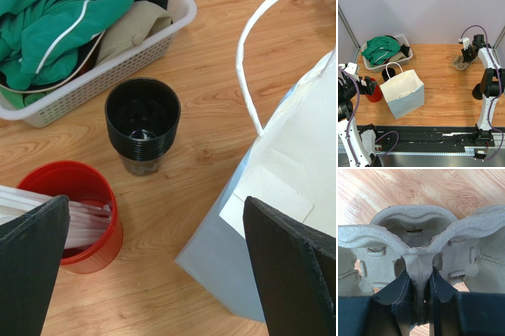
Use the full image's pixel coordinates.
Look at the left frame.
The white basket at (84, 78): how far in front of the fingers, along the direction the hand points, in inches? 11.1 inches
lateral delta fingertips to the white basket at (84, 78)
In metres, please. 0.102 metres to the left
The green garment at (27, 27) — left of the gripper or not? Yes
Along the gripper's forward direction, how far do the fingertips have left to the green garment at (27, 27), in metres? 0.316 metres
